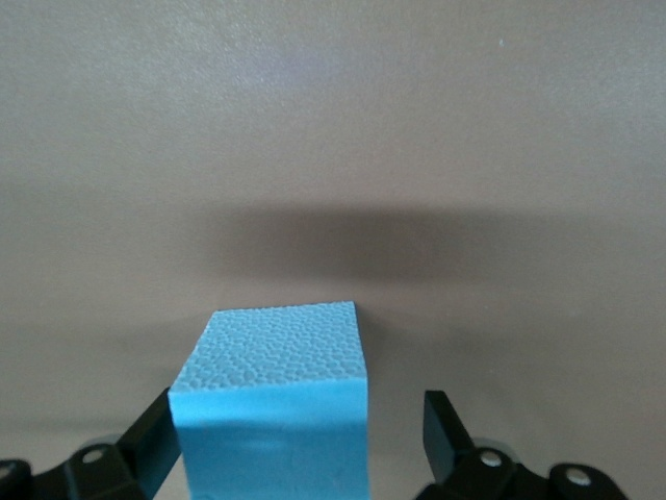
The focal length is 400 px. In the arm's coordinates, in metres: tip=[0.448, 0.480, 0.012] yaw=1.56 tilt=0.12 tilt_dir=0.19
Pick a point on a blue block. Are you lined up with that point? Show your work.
Blue block: at (269, 393)
Going straight down, the gripper lands at: (309, 398)
Offset right in the image ≈ -0.008 m
Offset up in the image ≈ 0.032 m
Image right, in the arm's axes = (cos(yaw), sin(yaw)) = (cos(1.56), sin(1.56)) = (0.011, 1.000)
Image up, in the arm's axes = (-sin(yaw), cos(yaw)) = (-1.000, 0.011)
Move = offset right × image right + offset up × image up = -0.008 × (0.011, 1.000) + 0.032 × (-1.000, 0.011) = (-0.032, -0.008) m
Target = tip + move = (0.448, 0.480) + (-0.032, -0.008) = (0.416, 0.472) m
Length of the move = √((-0.032)² + (-0.008)²) = 0.033 m
Lined up (within 0.02 m)? 0.033 ≥ 0.02, so no
